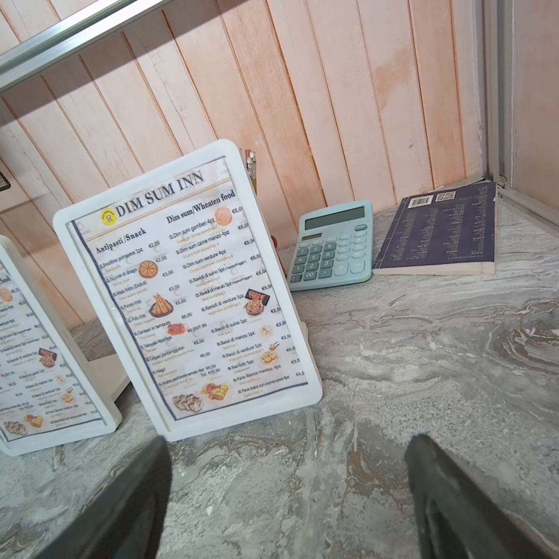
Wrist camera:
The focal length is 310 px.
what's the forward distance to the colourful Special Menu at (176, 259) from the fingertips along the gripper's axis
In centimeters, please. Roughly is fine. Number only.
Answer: 19
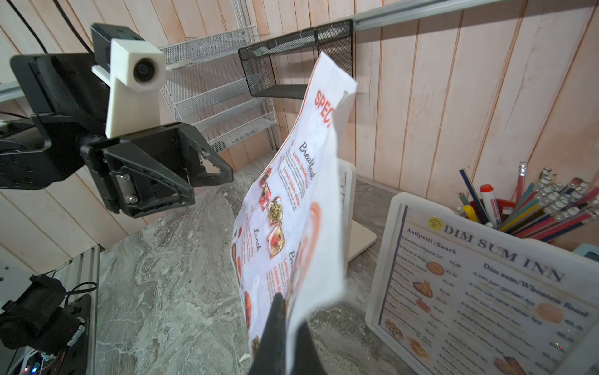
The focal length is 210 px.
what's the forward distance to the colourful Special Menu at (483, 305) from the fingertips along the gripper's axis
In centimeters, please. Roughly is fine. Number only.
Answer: 8
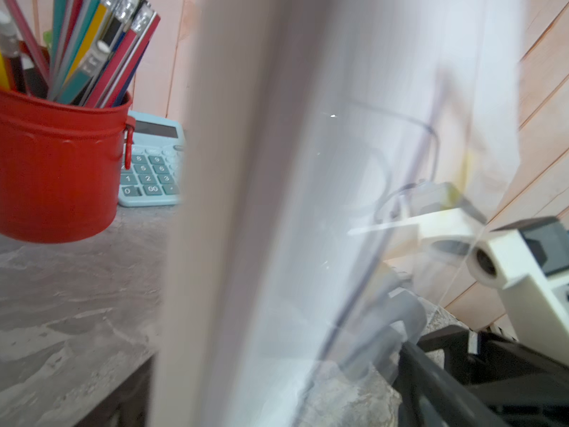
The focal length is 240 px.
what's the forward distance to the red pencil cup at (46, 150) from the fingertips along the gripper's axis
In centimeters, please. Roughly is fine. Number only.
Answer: 9
